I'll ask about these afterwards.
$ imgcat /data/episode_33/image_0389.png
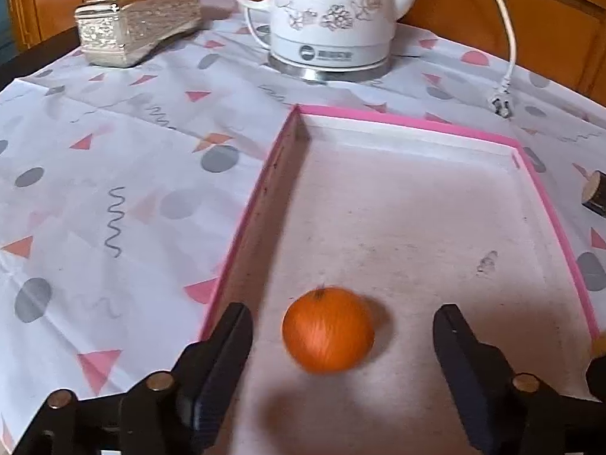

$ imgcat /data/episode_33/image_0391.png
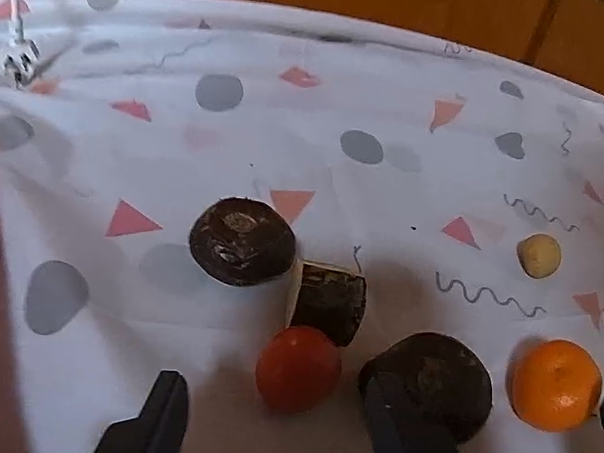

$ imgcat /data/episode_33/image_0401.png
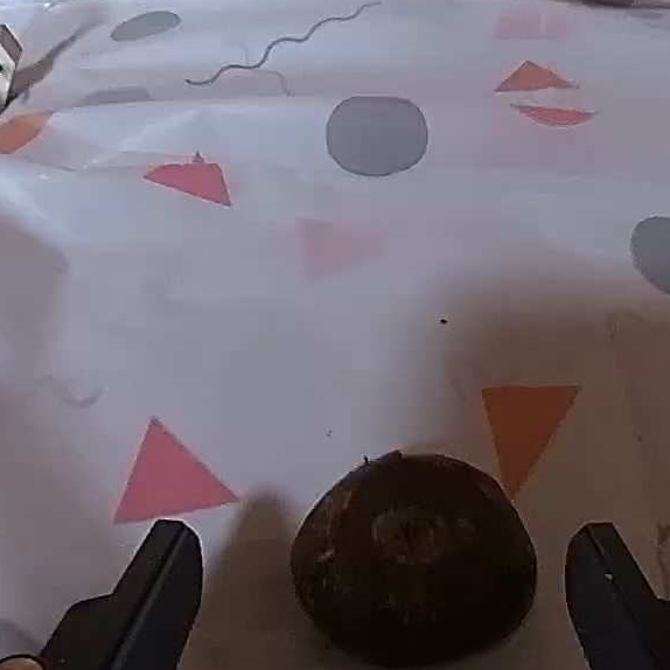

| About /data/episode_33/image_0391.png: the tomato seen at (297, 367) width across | 32 mm. |
